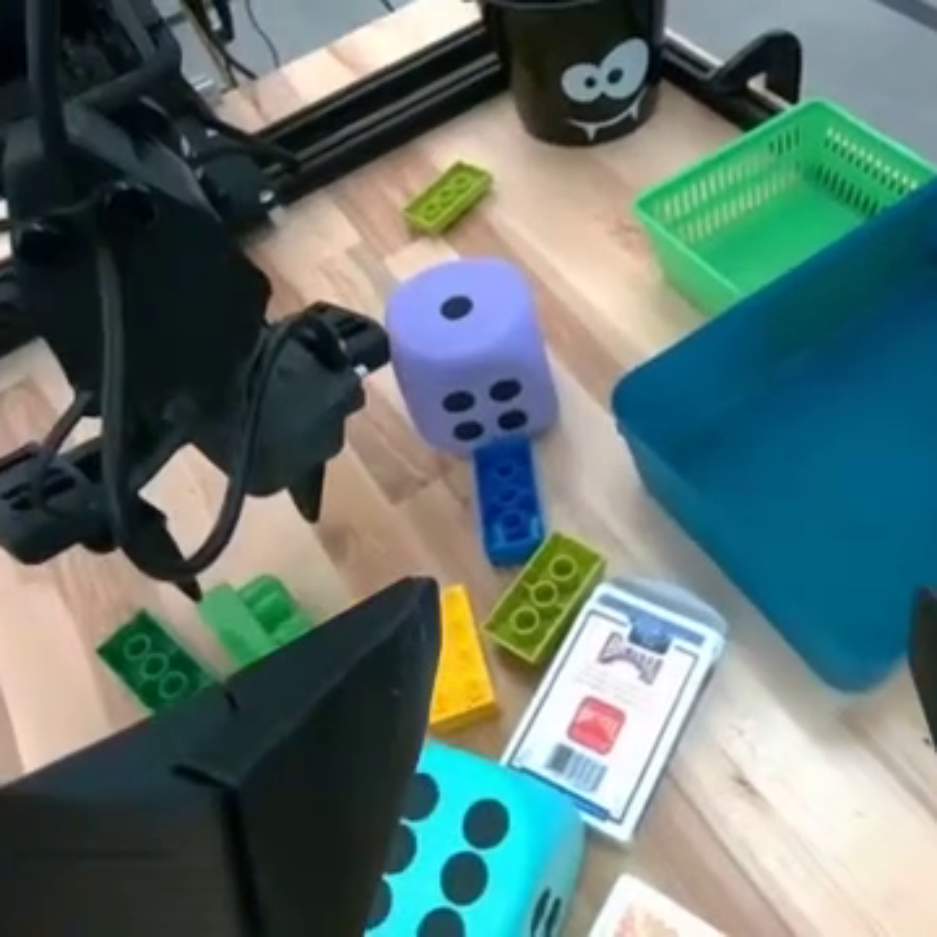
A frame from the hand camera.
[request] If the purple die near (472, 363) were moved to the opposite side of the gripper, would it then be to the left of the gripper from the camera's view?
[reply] No
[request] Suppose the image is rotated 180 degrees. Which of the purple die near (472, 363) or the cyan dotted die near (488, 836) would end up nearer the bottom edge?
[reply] The purple die
